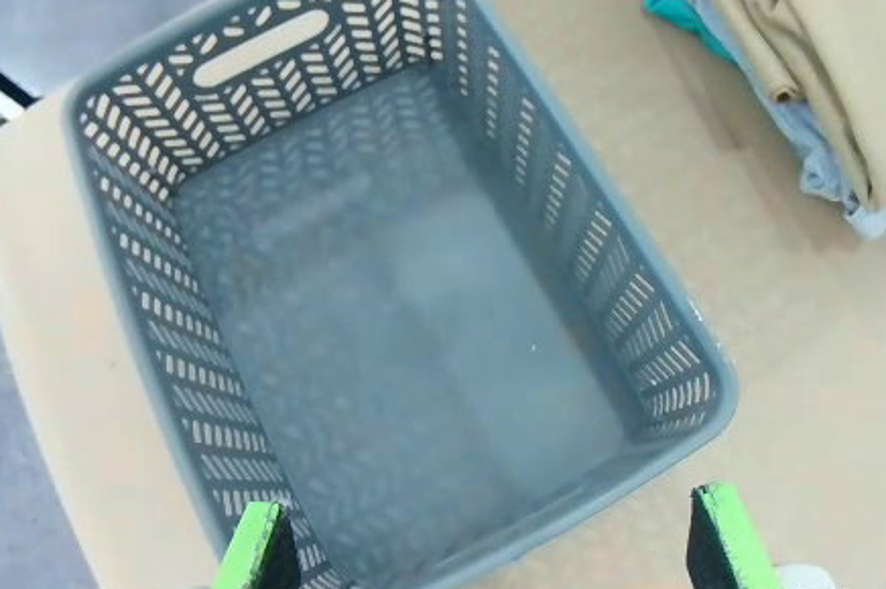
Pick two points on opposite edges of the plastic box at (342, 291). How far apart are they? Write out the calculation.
Physical span ≈ 22.0 cm
Edges: (152, 401), (585, 151)
Span in pixels = √((585 − 152)² + (401 − 151)²) = 500 px
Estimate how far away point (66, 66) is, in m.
1.550
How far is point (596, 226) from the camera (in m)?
0.347
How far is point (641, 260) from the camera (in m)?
0.314
